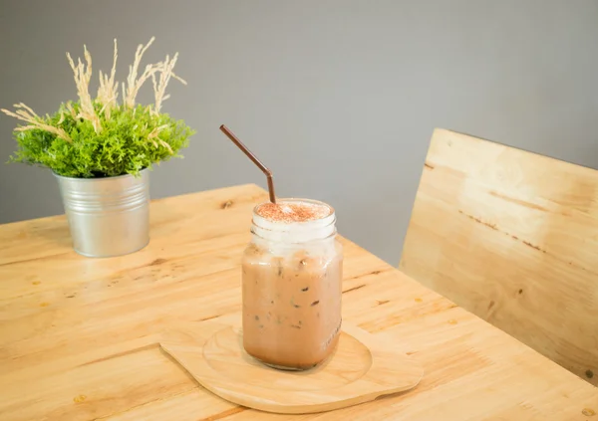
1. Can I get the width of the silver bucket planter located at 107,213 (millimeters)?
91 mm
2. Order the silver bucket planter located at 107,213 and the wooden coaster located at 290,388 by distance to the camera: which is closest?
the wooden coaster
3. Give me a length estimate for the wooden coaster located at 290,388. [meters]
0.207 m
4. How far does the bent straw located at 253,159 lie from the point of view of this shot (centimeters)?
75.9 cm
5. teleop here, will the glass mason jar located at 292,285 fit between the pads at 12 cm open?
yes
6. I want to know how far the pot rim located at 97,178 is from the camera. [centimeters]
92.0 cm
